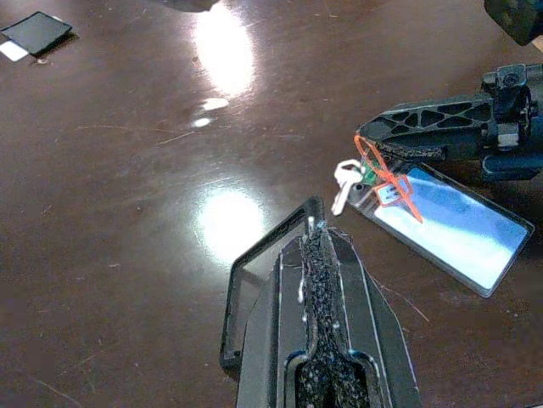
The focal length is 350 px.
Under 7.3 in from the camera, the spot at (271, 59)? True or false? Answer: False
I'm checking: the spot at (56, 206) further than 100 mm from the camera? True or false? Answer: True
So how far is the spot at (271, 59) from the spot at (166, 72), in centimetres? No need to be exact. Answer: Best guess: 11 cm.
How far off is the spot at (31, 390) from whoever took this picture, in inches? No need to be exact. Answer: About 8 in from the camera.
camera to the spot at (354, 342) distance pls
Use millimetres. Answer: 69 mm or so.
